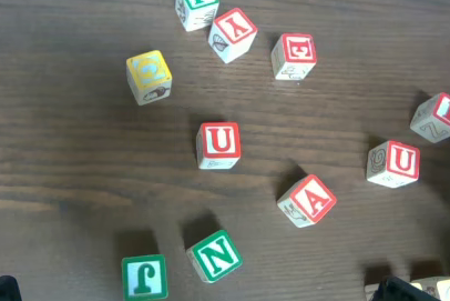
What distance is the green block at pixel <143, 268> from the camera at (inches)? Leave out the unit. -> 10.0
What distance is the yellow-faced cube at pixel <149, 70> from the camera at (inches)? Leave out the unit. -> 11.6
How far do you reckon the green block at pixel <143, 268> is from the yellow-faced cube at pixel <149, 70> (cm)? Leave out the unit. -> 15.6
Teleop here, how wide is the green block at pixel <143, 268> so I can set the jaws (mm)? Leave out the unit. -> 30
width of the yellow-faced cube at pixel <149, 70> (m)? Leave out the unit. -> 0.035
